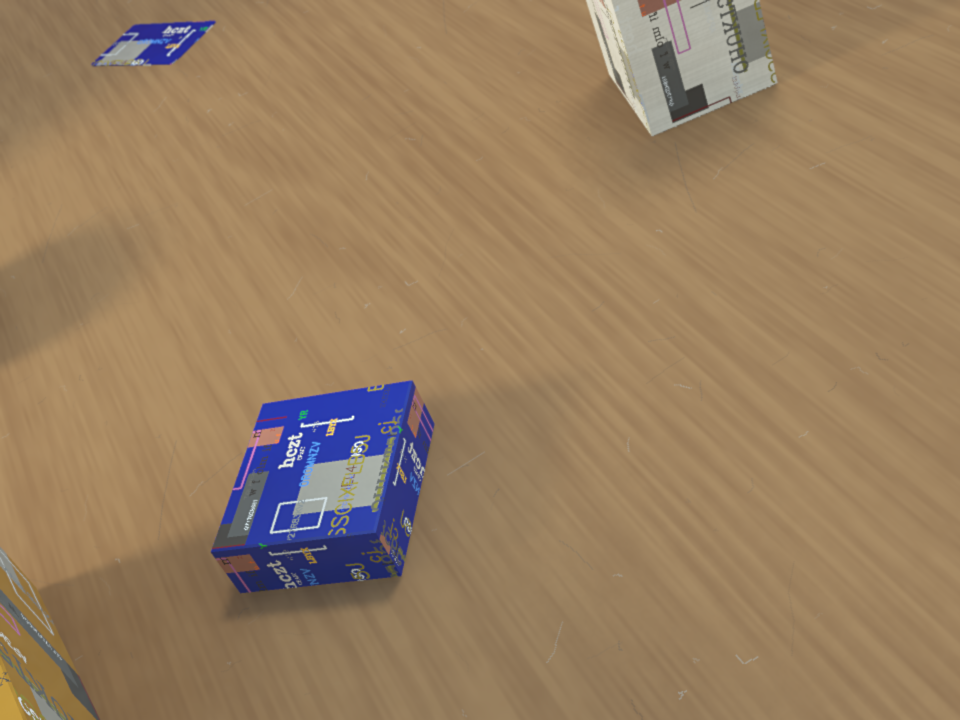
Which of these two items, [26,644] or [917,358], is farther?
[917,358]

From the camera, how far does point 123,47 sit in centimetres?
97.4

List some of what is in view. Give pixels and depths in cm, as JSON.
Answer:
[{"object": "card", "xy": [153, 44], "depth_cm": 96.0}]

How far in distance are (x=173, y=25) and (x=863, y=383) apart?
0.65 m

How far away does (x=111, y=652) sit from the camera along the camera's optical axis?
52.6cm

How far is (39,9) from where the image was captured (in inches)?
43.15

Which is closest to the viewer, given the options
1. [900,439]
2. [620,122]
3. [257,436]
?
[900,439]

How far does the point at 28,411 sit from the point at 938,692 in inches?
18.05

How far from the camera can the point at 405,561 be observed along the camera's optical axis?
0.51 meters

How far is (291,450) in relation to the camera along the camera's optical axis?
0.54 m

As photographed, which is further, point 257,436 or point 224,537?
point 257,436

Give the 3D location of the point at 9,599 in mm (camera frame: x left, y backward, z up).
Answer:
(172, -490, -88)

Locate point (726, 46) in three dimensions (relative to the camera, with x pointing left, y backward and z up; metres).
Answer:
(-0.118, -0.642, 0.150)

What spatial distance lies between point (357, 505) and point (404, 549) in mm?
27

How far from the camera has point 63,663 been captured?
0.51 meters

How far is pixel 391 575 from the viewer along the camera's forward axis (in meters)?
0.50

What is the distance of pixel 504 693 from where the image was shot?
0.45m

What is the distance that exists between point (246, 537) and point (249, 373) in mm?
140
